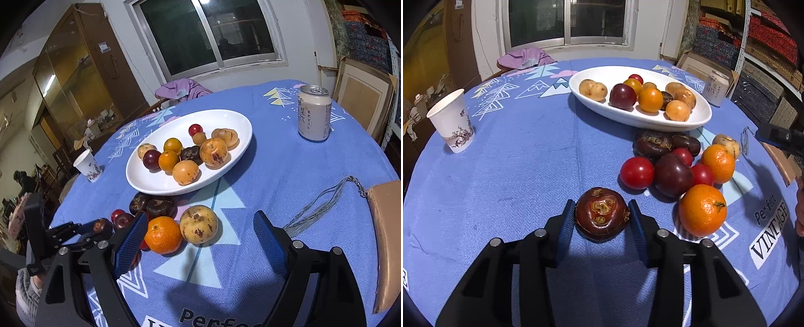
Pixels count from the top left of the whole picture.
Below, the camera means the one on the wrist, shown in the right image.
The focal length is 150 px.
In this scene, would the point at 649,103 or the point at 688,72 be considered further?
the point at 688,72

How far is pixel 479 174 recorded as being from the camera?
142 millimetres

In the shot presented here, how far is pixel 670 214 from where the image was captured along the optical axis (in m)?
0.127

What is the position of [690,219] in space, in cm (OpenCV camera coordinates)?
(6.9, 4.2, 10.0)

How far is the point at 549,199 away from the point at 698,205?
0.125 meters

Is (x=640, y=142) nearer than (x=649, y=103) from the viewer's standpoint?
Yes

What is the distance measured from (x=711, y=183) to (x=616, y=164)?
0.103m

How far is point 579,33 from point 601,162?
4.660ft

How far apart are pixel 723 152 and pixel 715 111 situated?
0.246 metres

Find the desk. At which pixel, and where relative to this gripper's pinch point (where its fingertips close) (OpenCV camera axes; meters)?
(516, 164), offset (-0.096, -0.037, 0.025)

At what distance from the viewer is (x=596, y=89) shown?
0.206 metres

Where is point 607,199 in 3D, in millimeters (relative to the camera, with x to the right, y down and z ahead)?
(4, 23, 107)

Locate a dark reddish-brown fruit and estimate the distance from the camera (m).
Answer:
[601, 214], 0.101 m

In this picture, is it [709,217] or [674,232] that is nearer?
[709,217]

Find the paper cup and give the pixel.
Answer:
(451, 120)

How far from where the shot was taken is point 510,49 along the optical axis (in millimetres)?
890

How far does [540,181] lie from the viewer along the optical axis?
143 millimetres

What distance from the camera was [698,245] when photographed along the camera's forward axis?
0.061m

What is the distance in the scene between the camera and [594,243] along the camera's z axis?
0.109 m

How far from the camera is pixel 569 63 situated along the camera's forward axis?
0.414 meters
